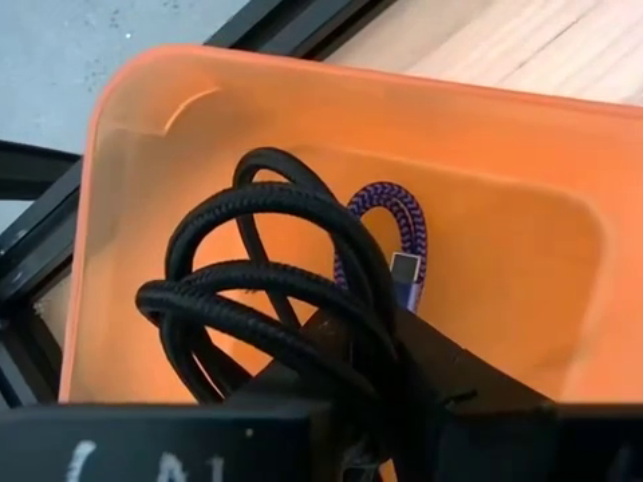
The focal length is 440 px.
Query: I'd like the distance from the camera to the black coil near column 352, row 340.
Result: 8.4 centimetres
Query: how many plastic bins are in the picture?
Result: just one
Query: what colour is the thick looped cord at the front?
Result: black
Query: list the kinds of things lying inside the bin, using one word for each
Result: cables
